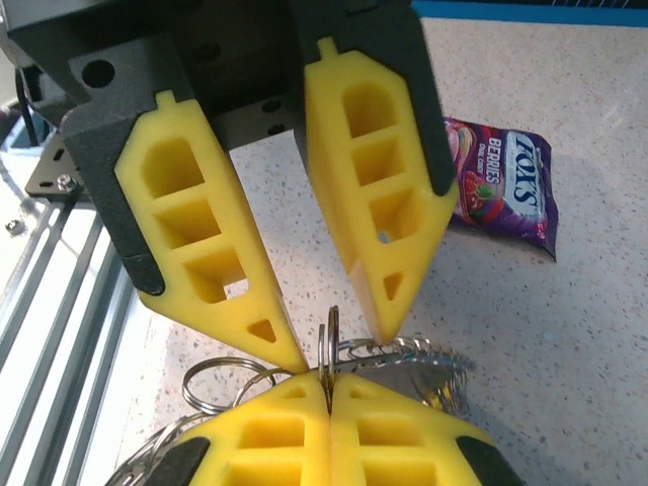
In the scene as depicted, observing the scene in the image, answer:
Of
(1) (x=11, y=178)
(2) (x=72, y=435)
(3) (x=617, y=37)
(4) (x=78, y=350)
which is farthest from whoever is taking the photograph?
(3) (x=617, y=37)

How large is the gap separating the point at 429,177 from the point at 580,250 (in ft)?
1.00

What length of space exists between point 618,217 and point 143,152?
1.316 feet

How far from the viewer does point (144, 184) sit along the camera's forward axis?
7.8 centimetres

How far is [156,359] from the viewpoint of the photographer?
0.844ft

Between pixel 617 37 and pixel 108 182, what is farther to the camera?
pixel 617 37

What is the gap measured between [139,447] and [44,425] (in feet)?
0.20

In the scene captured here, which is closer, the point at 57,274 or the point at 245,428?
the point at 245,428

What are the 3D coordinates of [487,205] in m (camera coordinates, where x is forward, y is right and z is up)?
(0.314, 0.129, 0.033)

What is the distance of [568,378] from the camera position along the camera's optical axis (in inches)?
10.41

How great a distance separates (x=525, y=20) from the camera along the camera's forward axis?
1.859ft

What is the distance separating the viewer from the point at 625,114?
43.4 cm

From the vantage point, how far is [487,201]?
31.4 cm

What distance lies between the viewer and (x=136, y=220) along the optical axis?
0.256 ft

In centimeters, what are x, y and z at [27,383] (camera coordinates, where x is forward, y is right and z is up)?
(24.5, -18.6, -8.5)

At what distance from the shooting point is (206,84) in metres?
0.10

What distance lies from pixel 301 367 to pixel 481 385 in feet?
0.69
